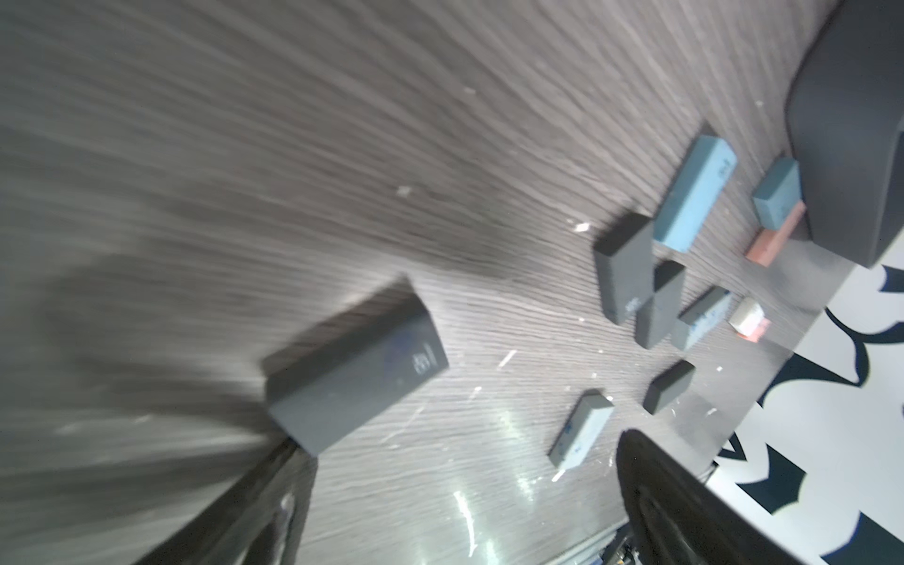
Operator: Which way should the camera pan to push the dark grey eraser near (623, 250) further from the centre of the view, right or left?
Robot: left
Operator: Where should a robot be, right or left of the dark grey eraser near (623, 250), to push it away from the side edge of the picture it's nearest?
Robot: right
